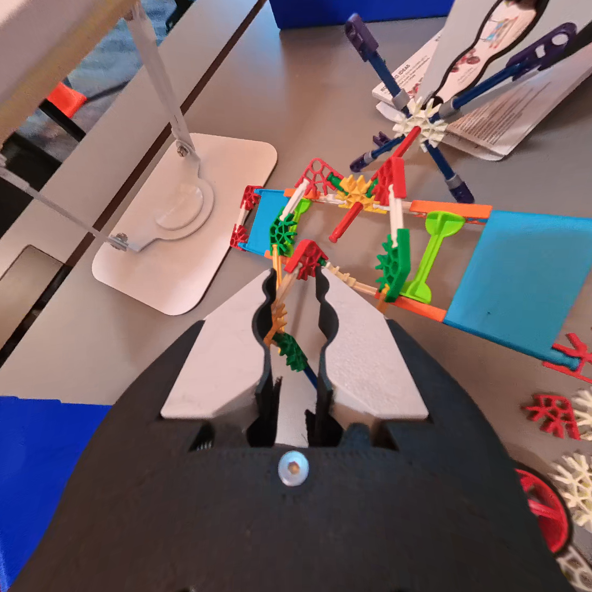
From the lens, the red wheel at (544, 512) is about 13.2 centimeters away.
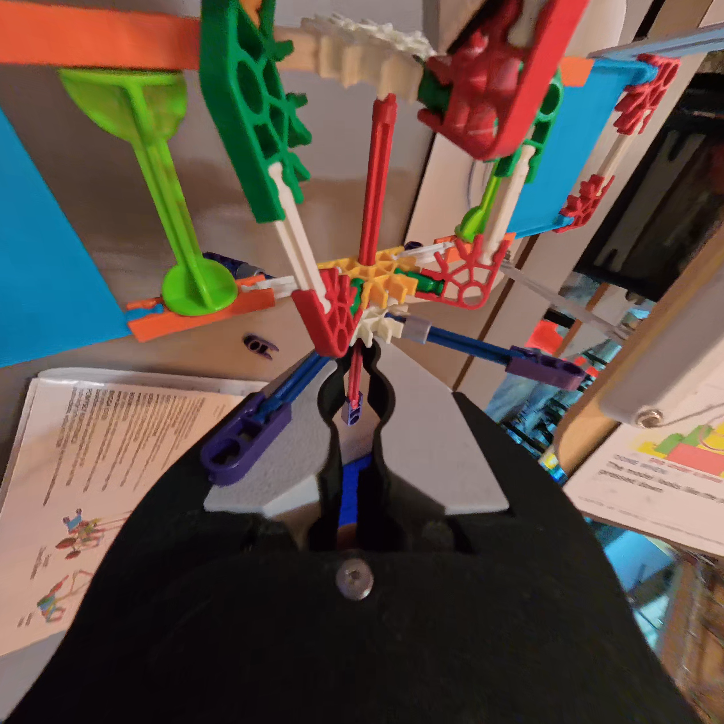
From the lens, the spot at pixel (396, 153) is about 19.0 centimeters away.
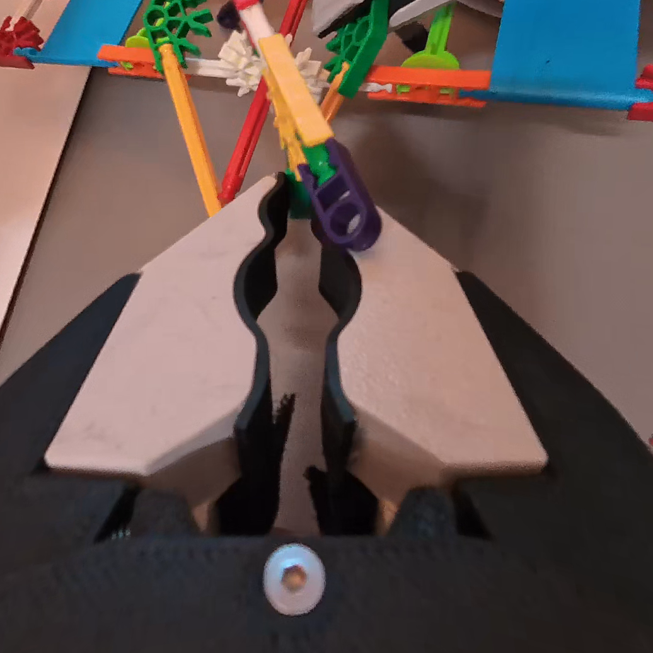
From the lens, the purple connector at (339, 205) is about 9.8 centimeters away.
